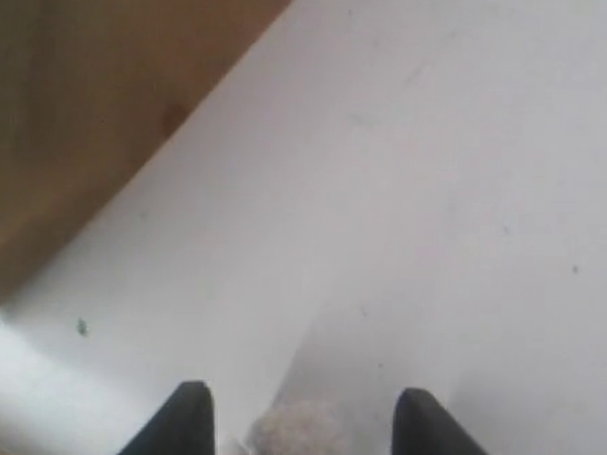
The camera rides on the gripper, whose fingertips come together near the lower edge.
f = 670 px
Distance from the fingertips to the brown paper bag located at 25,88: 3.0 inches.
